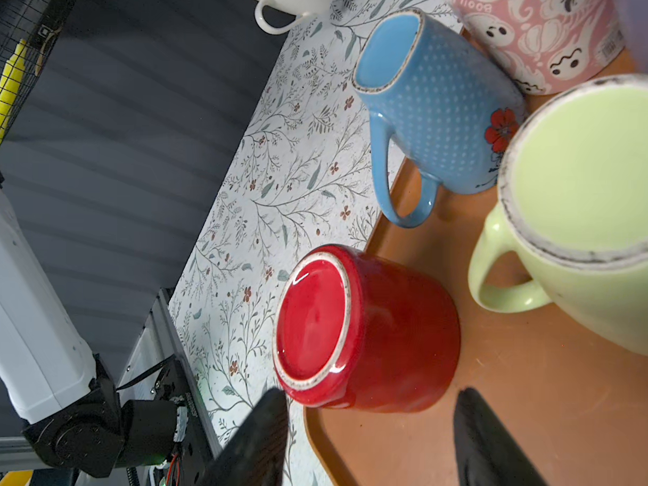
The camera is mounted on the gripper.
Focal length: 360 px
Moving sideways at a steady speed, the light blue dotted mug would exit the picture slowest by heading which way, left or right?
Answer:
left
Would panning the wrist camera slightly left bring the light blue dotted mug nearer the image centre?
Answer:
no
